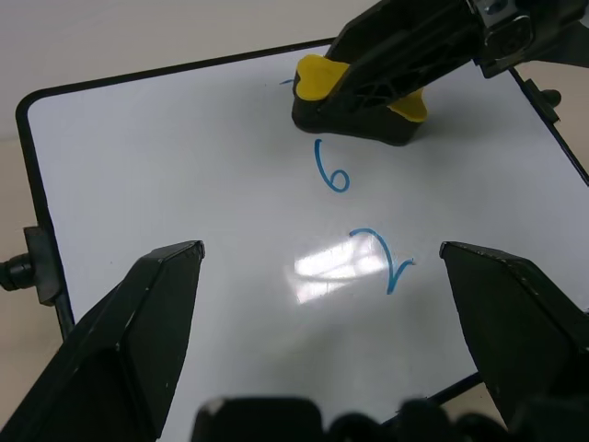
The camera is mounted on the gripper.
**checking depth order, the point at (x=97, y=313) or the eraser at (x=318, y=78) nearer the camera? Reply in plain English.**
Looks like the point at (x=97, y=313).

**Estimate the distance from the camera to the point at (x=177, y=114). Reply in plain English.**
Maybe 18.1 cm.

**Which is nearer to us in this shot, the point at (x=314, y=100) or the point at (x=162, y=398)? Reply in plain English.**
the point at (x=162, y=398)

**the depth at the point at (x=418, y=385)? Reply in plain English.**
Around 15.3 cm.

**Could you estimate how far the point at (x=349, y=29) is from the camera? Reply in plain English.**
17.2 cm or so.

